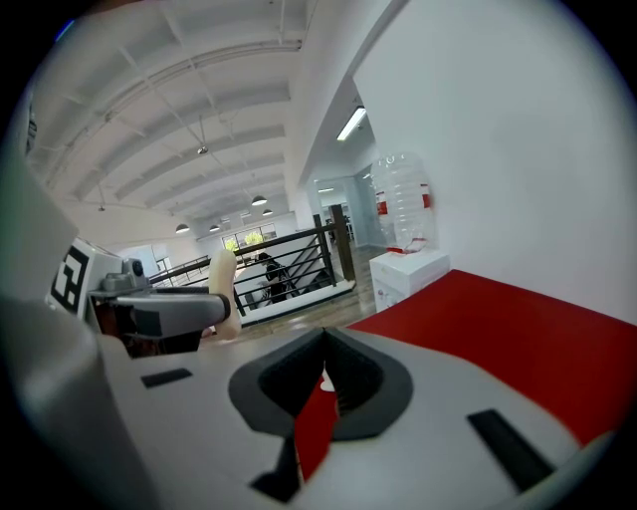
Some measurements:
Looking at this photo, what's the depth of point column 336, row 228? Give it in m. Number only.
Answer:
2.09
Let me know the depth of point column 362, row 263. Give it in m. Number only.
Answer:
3.29
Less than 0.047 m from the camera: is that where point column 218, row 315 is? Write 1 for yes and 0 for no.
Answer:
0
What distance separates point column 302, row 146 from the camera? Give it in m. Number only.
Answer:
2.25
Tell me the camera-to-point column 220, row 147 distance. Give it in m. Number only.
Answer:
2.87
